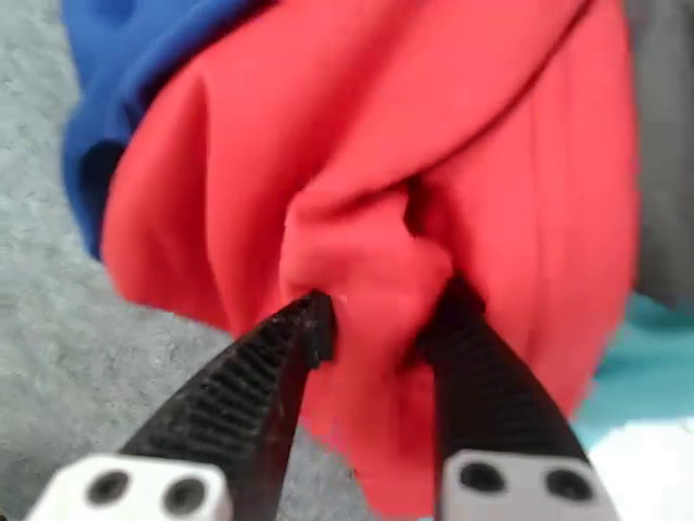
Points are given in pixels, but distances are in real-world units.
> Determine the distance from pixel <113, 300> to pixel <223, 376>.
12.2 cm
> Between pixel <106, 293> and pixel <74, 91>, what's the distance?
7.7 cm
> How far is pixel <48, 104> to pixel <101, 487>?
15.7 cm
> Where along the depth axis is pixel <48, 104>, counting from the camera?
18.0 cm
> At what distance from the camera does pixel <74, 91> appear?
17.8 cm
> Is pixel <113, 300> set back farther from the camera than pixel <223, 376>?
yes
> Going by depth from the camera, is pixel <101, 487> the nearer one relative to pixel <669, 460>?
yes
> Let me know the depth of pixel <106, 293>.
19.9 cm
